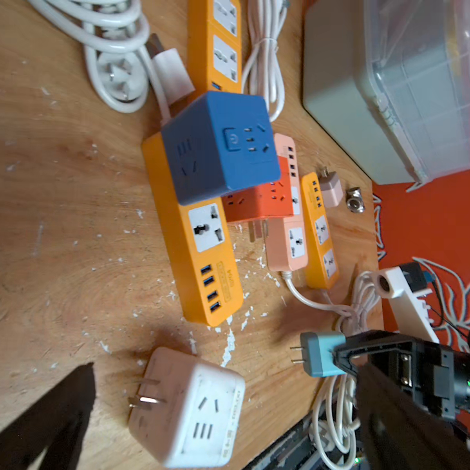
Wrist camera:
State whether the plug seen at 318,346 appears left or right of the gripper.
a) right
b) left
a
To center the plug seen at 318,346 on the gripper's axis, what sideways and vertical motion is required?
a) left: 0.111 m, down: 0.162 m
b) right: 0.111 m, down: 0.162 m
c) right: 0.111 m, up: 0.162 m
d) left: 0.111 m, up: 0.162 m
b
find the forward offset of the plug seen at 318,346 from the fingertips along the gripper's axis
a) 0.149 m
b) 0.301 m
a
